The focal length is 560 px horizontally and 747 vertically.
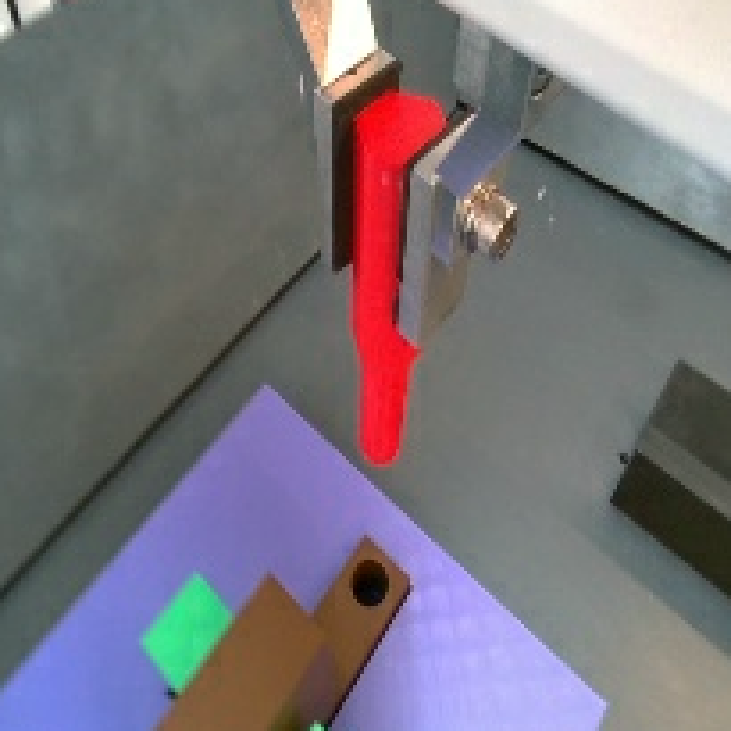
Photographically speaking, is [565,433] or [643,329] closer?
[565,433]

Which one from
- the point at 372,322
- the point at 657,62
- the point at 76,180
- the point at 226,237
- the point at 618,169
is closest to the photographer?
the point at 657,62

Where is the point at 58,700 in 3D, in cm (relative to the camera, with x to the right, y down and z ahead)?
(-14.8, 12.1, 26.0)

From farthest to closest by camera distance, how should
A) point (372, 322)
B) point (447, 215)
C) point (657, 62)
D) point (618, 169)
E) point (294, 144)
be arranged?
1. point (618, 169)
2. point (294, 144)
3. point (372, 322)
4. point (447, 215)
5. point (657, 62)

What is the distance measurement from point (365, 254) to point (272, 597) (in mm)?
112

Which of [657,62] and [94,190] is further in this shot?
[94,190]

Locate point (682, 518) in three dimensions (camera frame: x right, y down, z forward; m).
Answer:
(0.194, 0.070, 0.341)

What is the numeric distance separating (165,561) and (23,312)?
0.160 metres

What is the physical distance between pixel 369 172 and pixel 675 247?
463 millimetres

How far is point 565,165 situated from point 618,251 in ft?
0.315

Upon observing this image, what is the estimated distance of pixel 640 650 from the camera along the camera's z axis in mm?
330

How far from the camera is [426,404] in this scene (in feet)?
1.362

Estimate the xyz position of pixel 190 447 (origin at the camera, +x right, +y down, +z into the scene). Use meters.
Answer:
(-0.125, 0.044, 0.395)

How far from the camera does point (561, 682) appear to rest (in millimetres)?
269

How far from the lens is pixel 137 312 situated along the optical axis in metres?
0.390

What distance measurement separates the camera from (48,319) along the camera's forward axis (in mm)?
356

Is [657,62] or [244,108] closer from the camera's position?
[657,62]

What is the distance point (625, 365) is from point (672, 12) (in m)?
0.410

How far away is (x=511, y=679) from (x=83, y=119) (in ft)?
1.211

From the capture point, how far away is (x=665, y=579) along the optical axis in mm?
351

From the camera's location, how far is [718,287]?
1.562 ft

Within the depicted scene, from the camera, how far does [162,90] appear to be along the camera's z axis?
0.405m

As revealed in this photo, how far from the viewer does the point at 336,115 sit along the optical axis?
0.134 meters
